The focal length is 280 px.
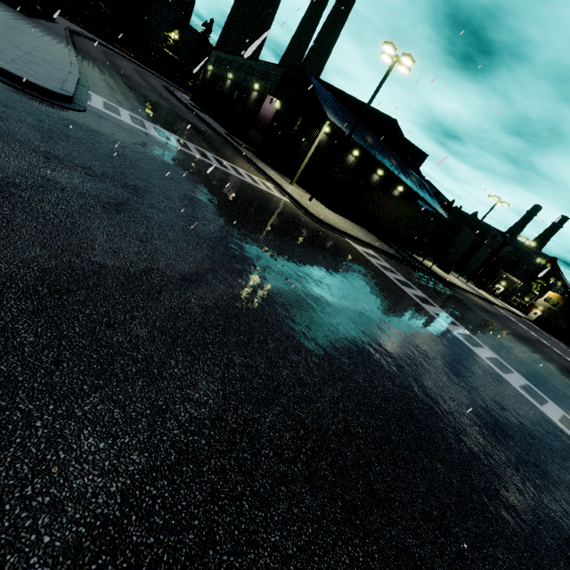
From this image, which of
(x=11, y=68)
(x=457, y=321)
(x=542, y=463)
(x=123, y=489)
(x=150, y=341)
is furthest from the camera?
(x=457, y=321)

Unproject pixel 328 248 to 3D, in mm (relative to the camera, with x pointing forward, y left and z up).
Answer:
(12523, -1898, 1585)

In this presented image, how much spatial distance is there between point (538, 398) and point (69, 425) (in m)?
14.6

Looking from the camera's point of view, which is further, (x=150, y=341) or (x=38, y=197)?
(x=38, y=197)

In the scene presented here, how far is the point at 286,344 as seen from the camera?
15.8 feet

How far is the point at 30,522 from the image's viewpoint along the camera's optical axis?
1757 millimetres

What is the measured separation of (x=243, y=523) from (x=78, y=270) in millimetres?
3417

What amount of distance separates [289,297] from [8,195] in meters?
4.91

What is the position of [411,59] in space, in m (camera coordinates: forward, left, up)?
(16.33, -7.27, 12.93)

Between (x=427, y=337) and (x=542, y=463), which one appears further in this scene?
(x=427, y=337)

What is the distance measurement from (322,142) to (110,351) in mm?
30254

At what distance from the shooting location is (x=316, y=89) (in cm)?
2286

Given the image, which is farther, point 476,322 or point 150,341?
point 476,322

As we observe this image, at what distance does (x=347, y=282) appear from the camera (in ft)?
32.2

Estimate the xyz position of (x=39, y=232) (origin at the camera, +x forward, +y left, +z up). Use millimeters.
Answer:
(3844, 3309, 715)

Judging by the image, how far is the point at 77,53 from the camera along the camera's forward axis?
19.9m

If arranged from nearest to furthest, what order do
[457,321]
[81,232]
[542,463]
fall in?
[81,232] → [542,463] → [457,321]

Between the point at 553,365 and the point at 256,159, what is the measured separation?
28.4 meters

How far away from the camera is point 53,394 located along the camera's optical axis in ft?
7.82

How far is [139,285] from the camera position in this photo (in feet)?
13.3

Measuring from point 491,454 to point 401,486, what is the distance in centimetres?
320

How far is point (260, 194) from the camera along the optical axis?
14367 mm

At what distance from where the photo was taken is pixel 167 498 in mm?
2221
